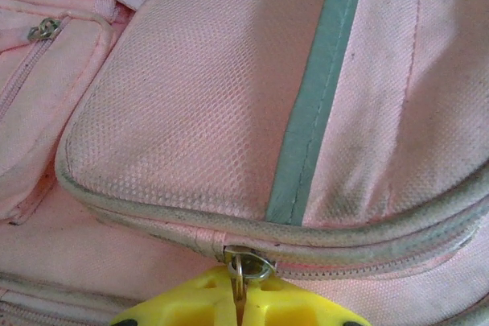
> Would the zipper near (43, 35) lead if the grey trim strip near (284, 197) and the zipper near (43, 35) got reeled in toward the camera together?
no
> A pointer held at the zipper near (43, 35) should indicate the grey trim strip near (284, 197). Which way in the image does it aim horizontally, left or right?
right
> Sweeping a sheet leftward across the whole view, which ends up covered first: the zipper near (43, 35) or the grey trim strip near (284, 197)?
the grey trim strip
